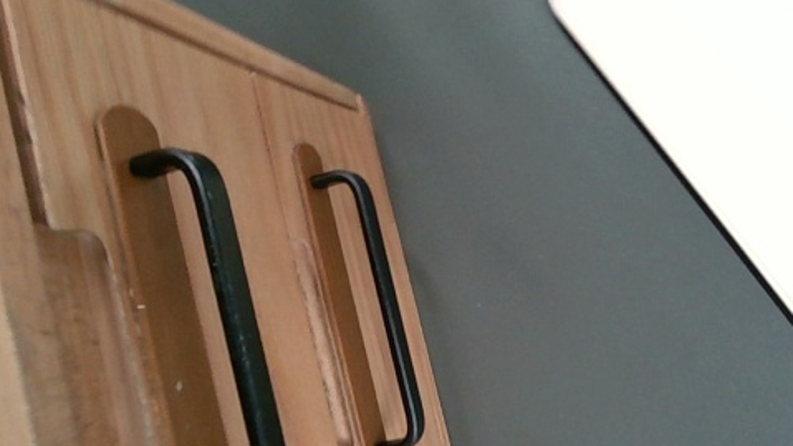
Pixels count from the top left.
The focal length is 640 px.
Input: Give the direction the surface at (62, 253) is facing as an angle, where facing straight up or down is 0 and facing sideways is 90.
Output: 90 degrees
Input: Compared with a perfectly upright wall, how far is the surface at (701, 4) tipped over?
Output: 90 degrees
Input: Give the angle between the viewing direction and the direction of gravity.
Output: 20 degrees
